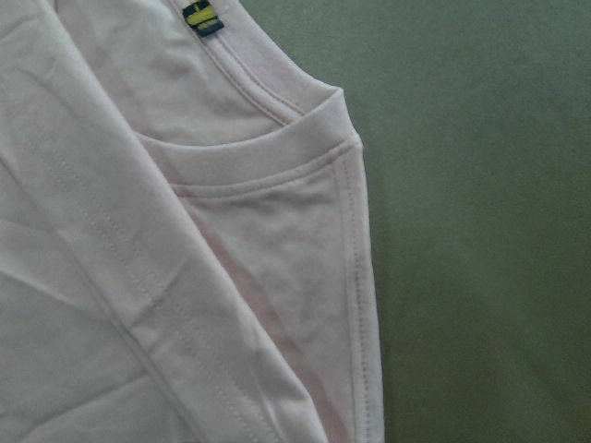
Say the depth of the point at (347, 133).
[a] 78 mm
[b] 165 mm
[b]
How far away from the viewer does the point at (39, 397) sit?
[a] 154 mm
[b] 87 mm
[a]
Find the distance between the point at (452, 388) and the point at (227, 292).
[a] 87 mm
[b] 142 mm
[a]
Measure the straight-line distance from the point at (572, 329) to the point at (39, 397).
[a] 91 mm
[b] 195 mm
[b]
